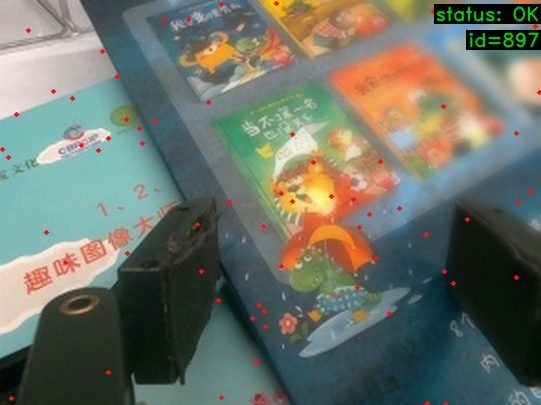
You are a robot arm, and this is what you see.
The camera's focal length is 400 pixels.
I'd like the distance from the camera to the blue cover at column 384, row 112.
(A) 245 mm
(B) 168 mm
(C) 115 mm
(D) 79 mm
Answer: (B)
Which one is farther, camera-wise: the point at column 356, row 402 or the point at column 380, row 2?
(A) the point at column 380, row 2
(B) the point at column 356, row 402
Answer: (A)
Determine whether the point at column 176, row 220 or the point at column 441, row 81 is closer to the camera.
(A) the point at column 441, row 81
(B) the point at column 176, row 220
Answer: (B)
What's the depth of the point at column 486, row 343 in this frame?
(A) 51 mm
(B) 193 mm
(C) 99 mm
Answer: (C)
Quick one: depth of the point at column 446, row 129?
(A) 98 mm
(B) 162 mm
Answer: (B)
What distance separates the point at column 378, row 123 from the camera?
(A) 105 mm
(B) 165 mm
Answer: (B)
